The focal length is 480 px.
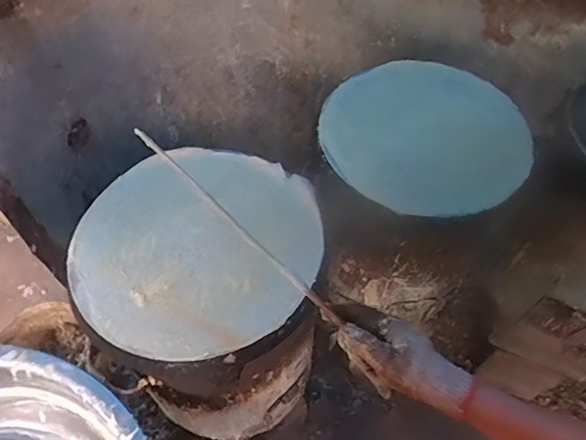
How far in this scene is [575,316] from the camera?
0.98 m

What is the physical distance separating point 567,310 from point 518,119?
17.10 inches

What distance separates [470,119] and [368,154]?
17.9 centimetres

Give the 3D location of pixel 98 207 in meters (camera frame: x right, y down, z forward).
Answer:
(-0.309, -0.019, 0.771)

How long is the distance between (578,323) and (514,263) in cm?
17.2

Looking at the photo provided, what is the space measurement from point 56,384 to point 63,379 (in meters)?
0.02

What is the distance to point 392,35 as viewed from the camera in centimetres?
113.3

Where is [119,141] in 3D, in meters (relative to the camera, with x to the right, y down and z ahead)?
(-0.510, -0.231, 1.432)

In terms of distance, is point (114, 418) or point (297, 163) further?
point (297, 163)

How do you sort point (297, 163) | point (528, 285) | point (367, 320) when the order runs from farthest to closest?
point (297, 163)
point (528, 285)
point (367, 320)

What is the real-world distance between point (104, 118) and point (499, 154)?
3.528 feet

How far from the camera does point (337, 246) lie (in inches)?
37.58

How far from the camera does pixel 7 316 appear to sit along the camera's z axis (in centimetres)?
157.5

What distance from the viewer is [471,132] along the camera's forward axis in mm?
802

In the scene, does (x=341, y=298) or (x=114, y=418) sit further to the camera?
(x=341, y=298)

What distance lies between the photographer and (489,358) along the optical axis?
1278 mm

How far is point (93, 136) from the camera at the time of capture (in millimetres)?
1415

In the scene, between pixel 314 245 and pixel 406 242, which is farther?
pixel 406 242

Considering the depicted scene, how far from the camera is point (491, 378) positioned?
4.345ft

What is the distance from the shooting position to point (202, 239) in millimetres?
726

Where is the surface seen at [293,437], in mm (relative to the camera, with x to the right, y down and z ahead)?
(0, 600, 1327)

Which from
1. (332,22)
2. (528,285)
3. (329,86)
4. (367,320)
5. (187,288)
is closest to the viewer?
(367,320)

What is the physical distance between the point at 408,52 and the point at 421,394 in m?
0.93
